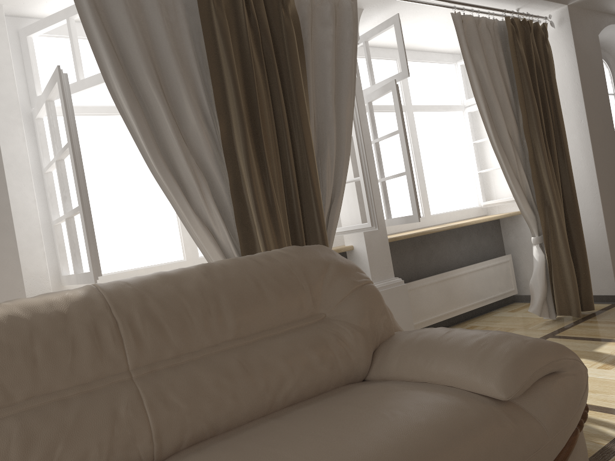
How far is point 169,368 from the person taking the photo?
1394mm

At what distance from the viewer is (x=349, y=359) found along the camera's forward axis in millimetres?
1639

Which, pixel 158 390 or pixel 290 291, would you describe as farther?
pixel 290 291

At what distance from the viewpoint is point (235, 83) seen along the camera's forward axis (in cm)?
237

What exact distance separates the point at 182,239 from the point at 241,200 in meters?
0.91

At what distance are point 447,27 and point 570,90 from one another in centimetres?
107

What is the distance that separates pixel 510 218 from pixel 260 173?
302 centimetres

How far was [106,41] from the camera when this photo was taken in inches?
85.2

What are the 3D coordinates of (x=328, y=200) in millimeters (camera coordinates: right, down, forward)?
(107, -157, 2759)

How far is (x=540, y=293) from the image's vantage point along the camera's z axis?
3.77m

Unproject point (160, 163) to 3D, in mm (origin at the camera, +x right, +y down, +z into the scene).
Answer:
(-625, -284, 2259)

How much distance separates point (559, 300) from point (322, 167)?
2.14m

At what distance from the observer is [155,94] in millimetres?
2255

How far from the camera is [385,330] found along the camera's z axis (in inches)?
70.3

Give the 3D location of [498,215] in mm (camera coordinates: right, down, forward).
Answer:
(1595, -128, 4455)

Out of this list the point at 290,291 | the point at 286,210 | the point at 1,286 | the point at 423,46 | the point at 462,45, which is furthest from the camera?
the point at 423,46

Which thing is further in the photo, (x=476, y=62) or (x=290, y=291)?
(x=476, y=62)

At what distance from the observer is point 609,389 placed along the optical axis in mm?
2418

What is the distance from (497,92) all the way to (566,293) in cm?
150

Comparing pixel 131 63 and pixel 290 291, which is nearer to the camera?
pixel 290 291

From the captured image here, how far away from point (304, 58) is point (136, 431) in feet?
6.54

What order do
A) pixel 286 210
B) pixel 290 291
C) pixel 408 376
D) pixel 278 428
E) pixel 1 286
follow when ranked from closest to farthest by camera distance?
pixel 278 428, pixel 408 376, pixel 290 291, pixel 1 286, pixel 286 210

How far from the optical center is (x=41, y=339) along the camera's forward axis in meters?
1.29
